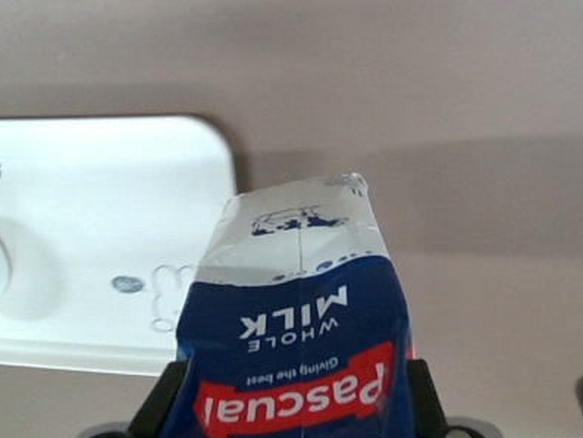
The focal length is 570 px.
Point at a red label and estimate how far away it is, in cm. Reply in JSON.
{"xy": [228, 410], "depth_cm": 12.9}
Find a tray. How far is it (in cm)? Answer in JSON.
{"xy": [103, 207], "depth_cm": 42.7}
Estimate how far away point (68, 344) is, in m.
0.486
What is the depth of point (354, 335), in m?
0.151
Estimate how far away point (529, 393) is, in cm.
43.5
